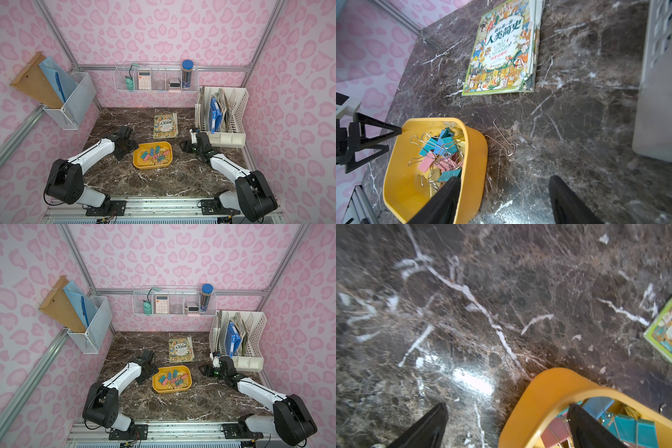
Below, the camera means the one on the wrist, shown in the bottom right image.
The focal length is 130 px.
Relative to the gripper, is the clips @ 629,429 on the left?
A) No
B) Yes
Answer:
A) No
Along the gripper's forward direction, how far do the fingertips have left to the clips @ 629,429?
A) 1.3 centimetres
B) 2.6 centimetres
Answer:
B) 2.6 centimetres
